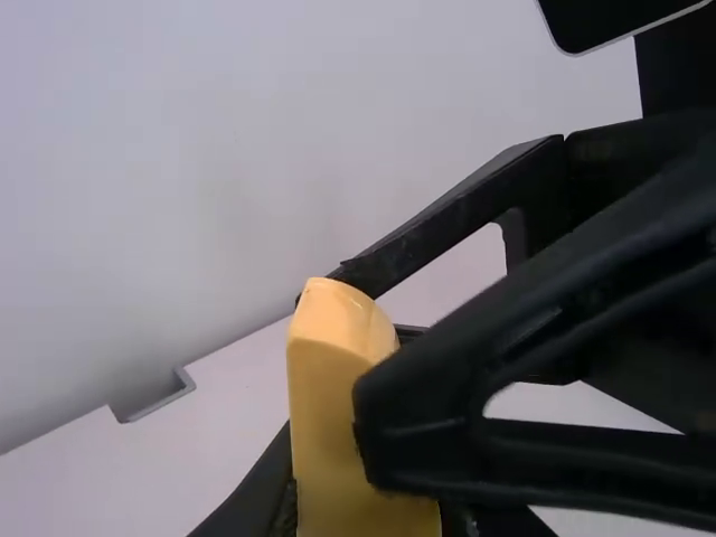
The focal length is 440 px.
The depth at the spot at pixel column 352, row 333 is 71 millimetres.
The 3D distance between the spot at pixel column 459, row 58 and the spot at pixel column 618, row 129 comes to 467 millimetres.
The segment joining the yellow block at column 335, row 425 and the spot at pixel column 318, row 442 has a length of 4 millimetres.
Given the yellow block at column 335, row 425 and the spot at pixel column 349, row 252, the farther one from the lens is the spot at pixel column 349, row 252.
Between the spot at pixel column 618, row 129 and the spot at pixel column 318, row 442, the lens is nearest to the spot at pixel column 318, row 442.
